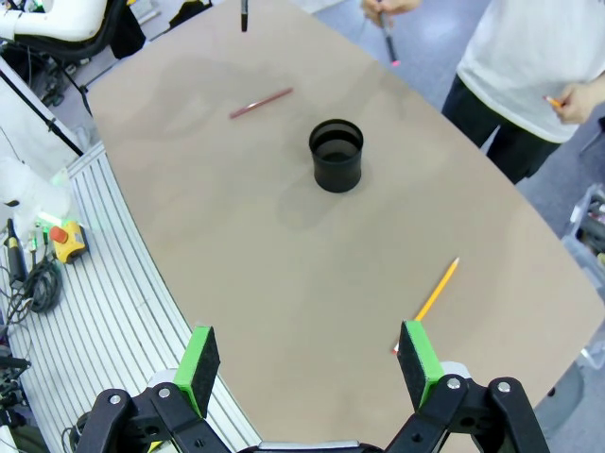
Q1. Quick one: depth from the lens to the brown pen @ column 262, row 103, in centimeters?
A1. approx. 66.4cm

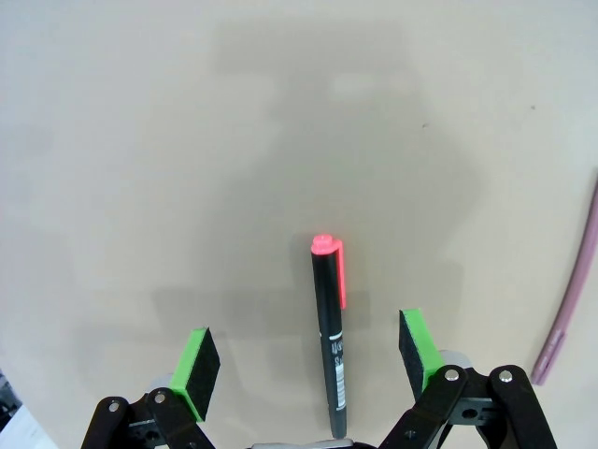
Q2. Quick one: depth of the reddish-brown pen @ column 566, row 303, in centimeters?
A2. approx. 15.3cm

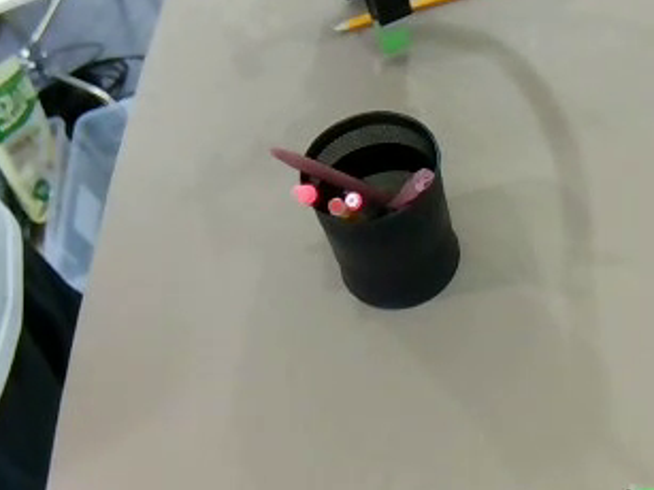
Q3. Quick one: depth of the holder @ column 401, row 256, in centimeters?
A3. approx. 45.6cm

